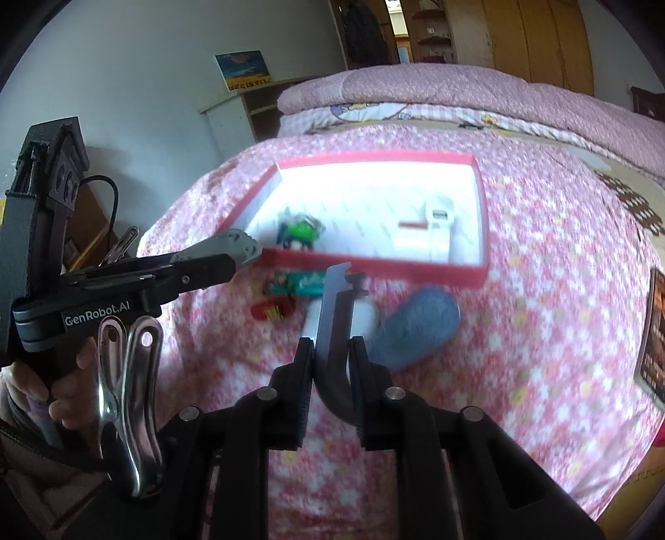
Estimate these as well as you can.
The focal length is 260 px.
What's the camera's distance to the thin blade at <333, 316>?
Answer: approx. 11.3 centimetres
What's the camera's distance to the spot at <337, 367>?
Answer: approx. 10.6 centimetres
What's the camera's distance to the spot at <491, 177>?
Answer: approx. 26.1 centimetres
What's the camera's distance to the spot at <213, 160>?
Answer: approx. 145.0 centimetres
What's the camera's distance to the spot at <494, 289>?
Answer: approx. 17.9 centimetres
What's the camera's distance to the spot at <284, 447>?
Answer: approx. 6.5 centimetres
